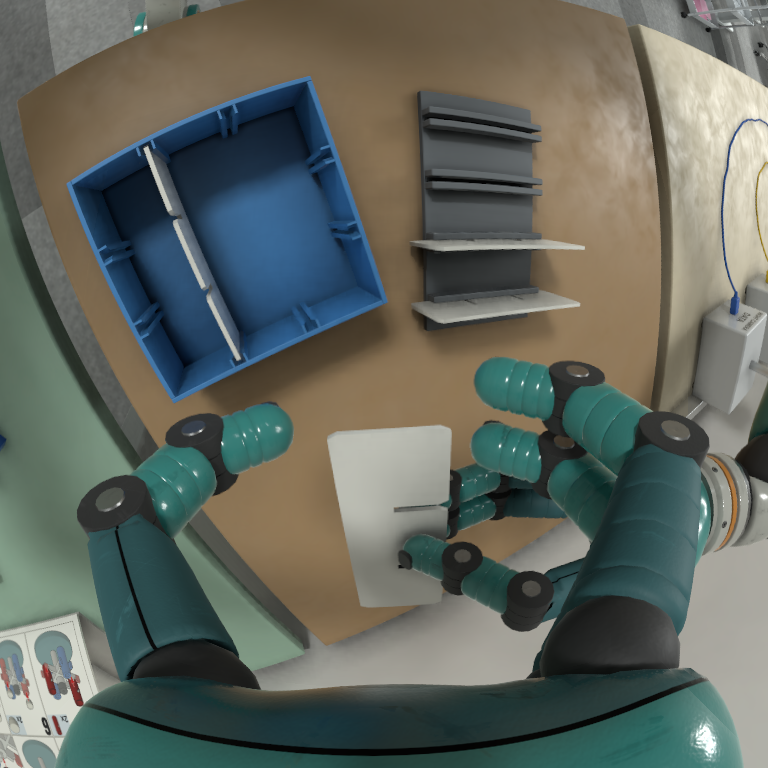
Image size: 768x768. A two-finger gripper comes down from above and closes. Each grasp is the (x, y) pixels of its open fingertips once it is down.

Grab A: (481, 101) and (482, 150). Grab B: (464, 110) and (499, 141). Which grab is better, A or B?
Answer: A

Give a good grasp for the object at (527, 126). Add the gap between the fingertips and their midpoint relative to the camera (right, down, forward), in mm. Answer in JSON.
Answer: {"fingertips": [[482, 103], [483, 148]], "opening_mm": 37, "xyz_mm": [72, -189, 234]}

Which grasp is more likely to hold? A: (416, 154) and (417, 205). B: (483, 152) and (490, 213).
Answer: B

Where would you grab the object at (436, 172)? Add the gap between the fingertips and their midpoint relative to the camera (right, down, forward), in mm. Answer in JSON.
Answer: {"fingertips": [[484, 159], [485, 206]], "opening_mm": 36, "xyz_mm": [75, -149, 253]}

